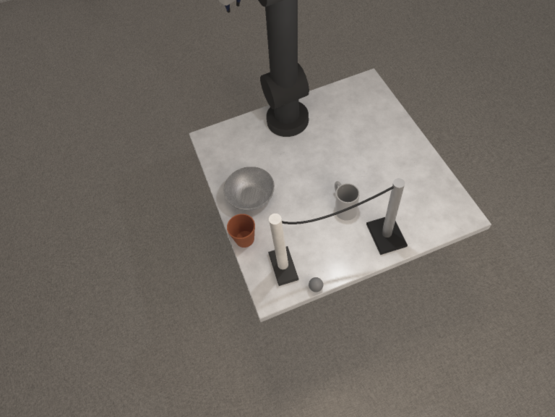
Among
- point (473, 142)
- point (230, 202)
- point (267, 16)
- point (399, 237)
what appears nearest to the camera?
point (267, 16)

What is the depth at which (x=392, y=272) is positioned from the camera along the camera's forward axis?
2091 mm

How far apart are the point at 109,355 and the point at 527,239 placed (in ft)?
6.296

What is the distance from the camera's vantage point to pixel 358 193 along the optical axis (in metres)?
1.310

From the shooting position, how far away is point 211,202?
2.367 meters

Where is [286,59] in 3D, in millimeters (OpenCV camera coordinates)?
(25, -415, 1301)

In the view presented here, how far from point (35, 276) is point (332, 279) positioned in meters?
1.622

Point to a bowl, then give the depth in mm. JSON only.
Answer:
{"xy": [248, 188], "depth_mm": 1463}

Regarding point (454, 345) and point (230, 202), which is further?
point (454, 345)

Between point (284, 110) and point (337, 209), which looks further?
point (284, 110)

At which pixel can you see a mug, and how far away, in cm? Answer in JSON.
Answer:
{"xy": [346, 195], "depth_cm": 138.1}

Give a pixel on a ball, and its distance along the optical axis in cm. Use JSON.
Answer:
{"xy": [316, 284], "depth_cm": 124.3}

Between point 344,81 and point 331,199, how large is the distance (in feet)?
1.650

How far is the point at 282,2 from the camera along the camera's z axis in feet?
3.693

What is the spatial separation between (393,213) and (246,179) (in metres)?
0.488

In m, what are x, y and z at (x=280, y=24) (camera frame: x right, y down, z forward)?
(0.006, -0.468, 1.186)

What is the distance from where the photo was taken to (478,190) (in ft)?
7.457

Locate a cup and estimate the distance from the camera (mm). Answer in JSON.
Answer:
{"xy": [241, 229], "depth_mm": 1379}

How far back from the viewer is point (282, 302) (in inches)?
49.82

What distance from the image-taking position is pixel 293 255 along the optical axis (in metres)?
1.336

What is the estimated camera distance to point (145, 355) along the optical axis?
1.991 meters
